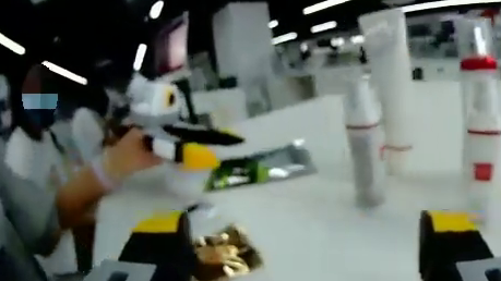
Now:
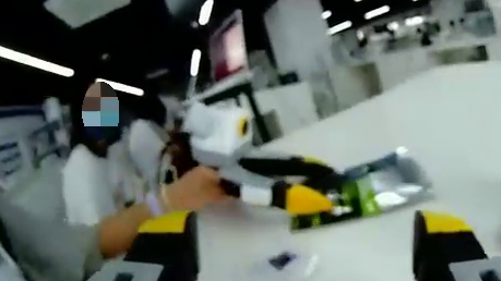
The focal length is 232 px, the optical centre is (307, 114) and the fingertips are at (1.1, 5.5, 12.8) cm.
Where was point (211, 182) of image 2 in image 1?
[138, 140]
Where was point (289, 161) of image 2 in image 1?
[207, 132]
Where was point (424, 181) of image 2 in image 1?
[308, 163]
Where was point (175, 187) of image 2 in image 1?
[114, 150]
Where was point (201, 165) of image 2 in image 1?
[132, 127]
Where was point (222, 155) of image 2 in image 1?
[148, 116]
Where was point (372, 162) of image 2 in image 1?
[274, 149]
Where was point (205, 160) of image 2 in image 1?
[135, 121]
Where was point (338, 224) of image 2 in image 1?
[238, 188]
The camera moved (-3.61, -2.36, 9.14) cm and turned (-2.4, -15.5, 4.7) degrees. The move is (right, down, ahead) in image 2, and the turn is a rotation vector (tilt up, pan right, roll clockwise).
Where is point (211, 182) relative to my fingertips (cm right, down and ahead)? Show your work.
Same point in image 1: (138, 140)
Lens distortion: too large to triangulate
Depth ≈ 26.3 cm
Right of the camera ≈ -12.0 cm
Down from the camera ≈ 8.5 cm
Offset = (right, down, depth) − fingertips = (-12.0, 8.5, 26.3) − (1.1, 5.5, 12.8) = (-13.1, 3.0, 13.5) cm
Between the fingers? no
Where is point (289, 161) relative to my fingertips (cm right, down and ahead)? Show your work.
Same point in image 1: (207, 132)
Lens distortion: too large to triangulate
Depth ≈ 31.6 cm
Right of the camera ≈ -2.4 cm
Down from the camera ≈ 6.6 cm
Offset = (right, down, depth) − fingertips = (-2.4, 6.6, 31.6) − (1.1, 5.5, 12.8) = (-3.5, 1.1, 18.8) cm
Between the fingers? no
